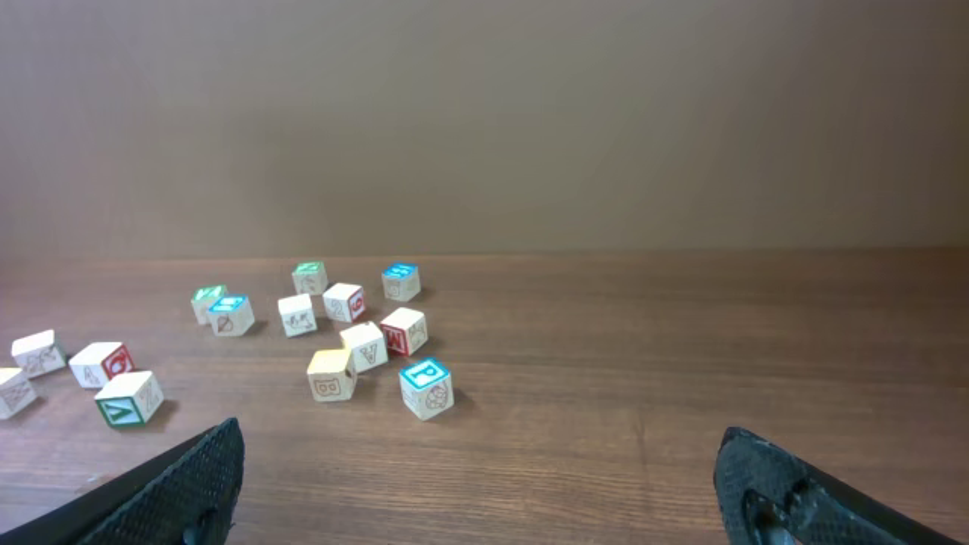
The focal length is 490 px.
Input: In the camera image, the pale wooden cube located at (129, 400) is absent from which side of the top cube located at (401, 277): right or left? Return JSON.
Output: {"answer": "right"}
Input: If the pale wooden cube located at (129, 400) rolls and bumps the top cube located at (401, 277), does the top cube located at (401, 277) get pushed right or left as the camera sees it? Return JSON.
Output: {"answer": "right"}
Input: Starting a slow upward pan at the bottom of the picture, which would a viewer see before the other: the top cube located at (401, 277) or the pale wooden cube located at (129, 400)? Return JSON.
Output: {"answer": "the pale wooden cube"}
